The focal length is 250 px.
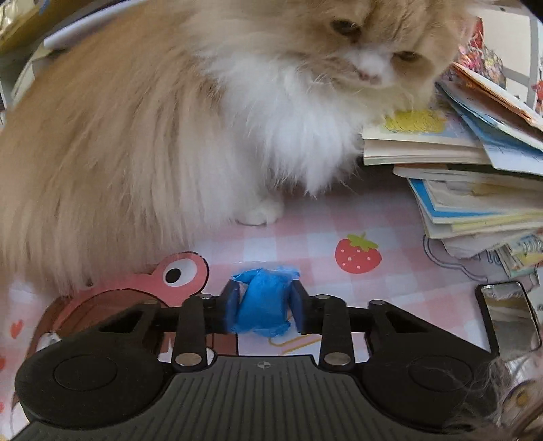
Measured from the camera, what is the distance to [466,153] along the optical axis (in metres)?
0.117

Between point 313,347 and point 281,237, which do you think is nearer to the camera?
point 313,347

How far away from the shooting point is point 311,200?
24.8 centimetres

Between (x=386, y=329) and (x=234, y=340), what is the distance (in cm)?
10.7

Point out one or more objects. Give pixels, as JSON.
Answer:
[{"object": "phone", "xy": [509, 315]}]

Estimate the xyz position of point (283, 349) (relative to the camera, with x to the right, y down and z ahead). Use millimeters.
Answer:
(13, 75, 140)

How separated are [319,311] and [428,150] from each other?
0.126m

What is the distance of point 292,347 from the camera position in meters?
0.141

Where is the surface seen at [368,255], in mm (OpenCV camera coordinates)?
(84, 24, 187)

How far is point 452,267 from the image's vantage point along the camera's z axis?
0.163 metres

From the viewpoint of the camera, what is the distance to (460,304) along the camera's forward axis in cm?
13.9

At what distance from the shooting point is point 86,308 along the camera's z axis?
0.554 feet

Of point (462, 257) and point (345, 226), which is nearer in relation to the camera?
point (462, 257)

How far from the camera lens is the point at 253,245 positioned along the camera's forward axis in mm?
210

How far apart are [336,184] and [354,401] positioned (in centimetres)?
24.3

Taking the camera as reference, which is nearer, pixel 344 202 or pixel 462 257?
pixel 462 257

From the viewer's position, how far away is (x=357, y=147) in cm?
15.7

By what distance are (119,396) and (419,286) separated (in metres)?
0.191
